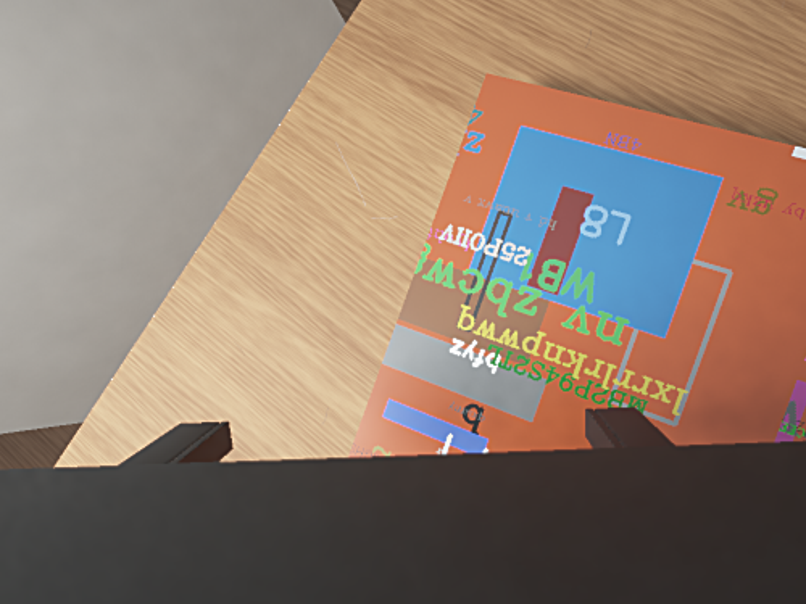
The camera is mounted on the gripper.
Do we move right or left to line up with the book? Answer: right
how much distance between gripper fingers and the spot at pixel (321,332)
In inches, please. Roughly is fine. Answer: about 4 inches
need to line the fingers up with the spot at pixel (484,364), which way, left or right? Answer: right
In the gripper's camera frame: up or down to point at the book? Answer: up
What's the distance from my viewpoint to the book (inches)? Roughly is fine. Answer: about 6 inches
